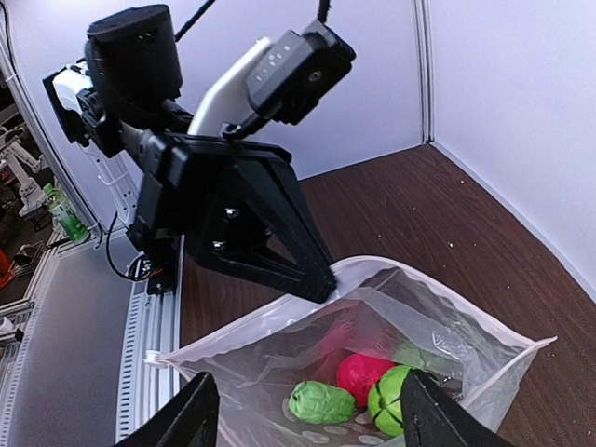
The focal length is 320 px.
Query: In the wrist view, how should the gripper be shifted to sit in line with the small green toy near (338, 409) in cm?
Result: 3.6 cm right and 21.2 cm down, then it's aligned.
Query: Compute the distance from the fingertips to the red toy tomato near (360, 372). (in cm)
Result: The red toy tomato near (360, 372) is 29.2 cm away.
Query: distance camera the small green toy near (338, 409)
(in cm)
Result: The camera is 29.2 cm from the small green toy near (338, 409).
